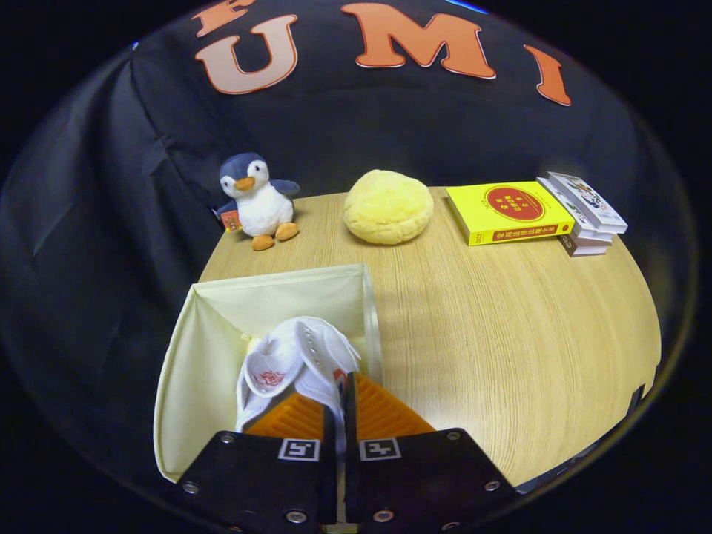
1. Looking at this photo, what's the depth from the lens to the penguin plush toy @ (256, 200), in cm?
44.6
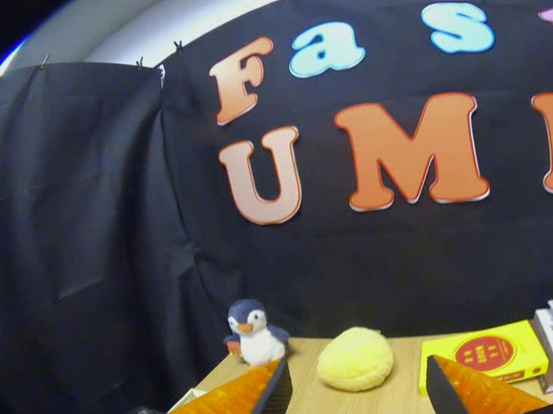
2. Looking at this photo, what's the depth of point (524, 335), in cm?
36.0
